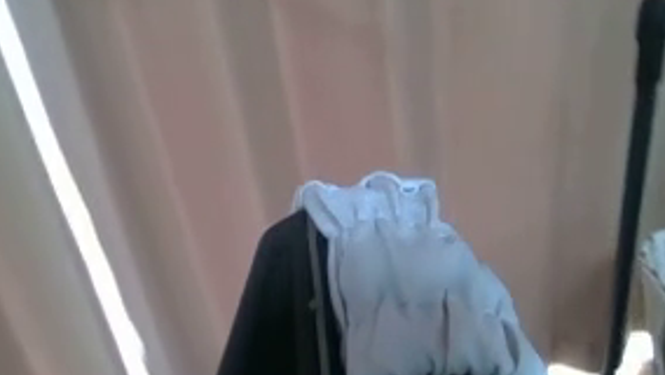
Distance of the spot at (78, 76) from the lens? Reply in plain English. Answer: The spot at (78, 76) appears at a camera distance of 71.9 centimeters.
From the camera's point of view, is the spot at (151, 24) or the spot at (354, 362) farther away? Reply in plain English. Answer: From the camera's viewpoint, the farther of the spot at (354, 362) and the spot at (151, 24) is the spot at (151, 24).
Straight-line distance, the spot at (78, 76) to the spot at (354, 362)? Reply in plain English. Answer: The real-world distance between the spot at (78, 76) and the spot at (354, 362) is approximately 69.1 centimeters.
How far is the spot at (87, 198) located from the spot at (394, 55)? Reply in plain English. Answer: A string stretched from the spot at (87, 198) to the spot at (394, 55) would measure 36.6 centimeters.
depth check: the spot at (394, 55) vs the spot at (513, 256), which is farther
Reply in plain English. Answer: When the spot at (394, 55) and the spot at (513, 256) are compared by camera distance, the farther is the spot at (513, 256).
